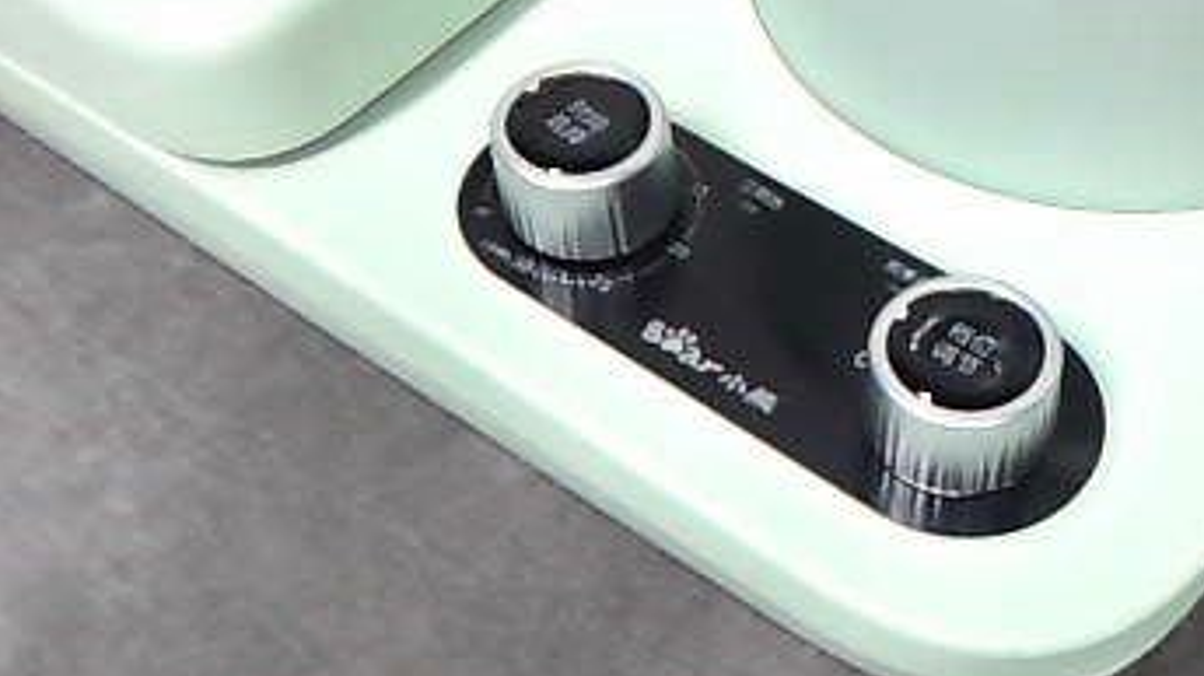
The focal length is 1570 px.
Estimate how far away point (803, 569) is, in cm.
26.3
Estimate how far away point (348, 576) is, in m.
0.32
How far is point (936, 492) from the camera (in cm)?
26.8
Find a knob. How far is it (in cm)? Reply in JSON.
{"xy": [579, 138], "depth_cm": 28.8}
